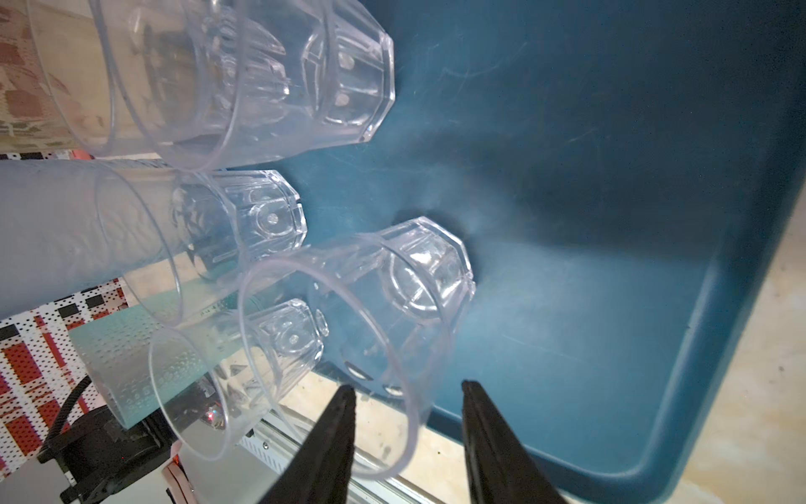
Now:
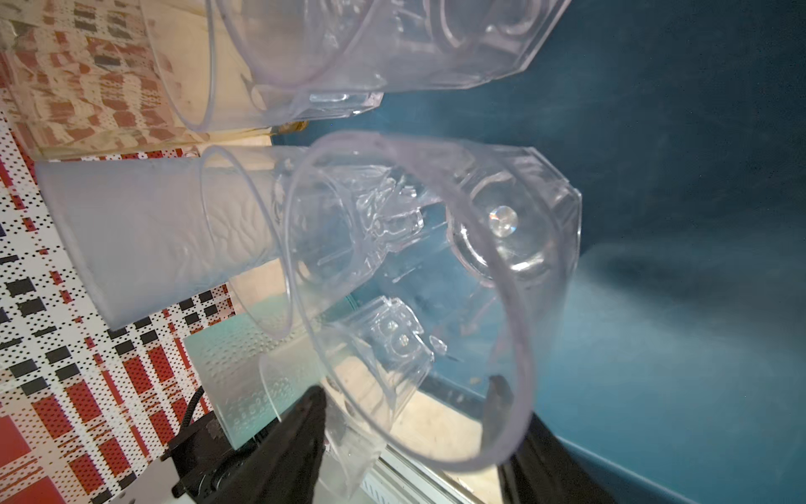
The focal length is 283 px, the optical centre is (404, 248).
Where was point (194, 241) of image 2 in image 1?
[87, 242]
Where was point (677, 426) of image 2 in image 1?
[451, 377]
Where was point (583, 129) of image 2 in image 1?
[398, 192]
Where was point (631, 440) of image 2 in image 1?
[432, 389]
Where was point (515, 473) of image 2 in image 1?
on the gripper
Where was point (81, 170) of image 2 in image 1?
out of view
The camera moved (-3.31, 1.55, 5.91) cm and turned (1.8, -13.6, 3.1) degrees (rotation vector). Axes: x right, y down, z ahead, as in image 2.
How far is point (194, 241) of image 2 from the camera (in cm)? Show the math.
In image 1: (87, 242)
Lens distortion: small
Without the rotation = (87, 242) rotated by (-1.8, 13.6, -3.1) degrees = (209, 264)
Disparity in y = 264 − 241 = 23 px
Pixels from centre = 264 − 248 = 16 px
Depth = (focal length × move down − pixels from centre × move ahead) / disparity = (283 × 1.55 − 16 × 5.91) / 23 = (438.65 − 94.56) / 23 = 344.09 / 23 = 15.0 cm
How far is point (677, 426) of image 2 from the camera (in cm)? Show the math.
In image 1: (451, 377)
Lens distortion: small, but non-square pixels can throw off triangulation
Depth by eye ≈ 11.7 cm
